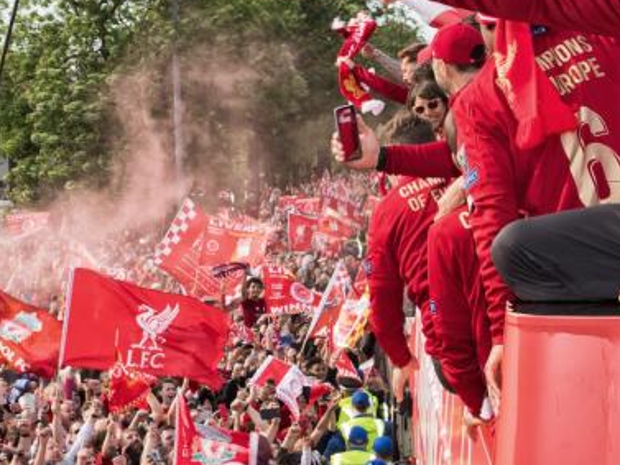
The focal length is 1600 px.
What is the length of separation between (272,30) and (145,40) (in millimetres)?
4385

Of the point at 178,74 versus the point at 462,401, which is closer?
the point at 462,401

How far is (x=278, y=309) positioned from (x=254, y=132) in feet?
88.7

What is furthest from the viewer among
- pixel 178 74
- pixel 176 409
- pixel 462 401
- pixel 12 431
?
pixel 178 74

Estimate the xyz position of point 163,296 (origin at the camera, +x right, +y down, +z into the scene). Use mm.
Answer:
(-1258, 551, 13713)

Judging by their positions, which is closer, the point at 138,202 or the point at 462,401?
the point at 462,401

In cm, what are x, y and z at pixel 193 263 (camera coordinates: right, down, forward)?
(-150, 40, 2045)

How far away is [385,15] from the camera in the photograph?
55.6 meters

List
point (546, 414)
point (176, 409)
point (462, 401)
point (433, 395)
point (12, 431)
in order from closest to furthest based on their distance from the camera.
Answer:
point (546, 414) < point (462, 401) < point (433, 395) < point (176, 409) < point (12, 431)

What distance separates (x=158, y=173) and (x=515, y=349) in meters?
41.2

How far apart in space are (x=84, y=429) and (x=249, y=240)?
791cm

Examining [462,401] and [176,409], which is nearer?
[462,401]

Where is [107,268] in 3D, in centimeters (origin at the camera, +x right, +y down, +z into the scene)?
(-344, 62, 2708)

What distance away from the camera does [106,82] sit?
42.8m

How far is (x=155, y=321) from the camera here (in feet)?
44.9

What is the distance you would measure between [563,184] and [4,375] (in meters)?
13.8

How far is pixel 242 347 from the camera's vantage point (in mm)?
18430

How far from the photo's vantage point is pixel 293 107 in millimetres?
46602

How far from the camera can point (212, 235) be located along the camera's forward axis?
20942 millimetres

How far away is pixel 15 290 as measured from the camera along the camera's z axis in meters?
28.9

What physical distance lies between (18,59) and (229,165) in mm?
6645

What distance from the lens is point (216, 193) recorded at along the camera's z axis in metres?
45.1

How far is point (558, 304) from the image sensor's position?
10.7ft
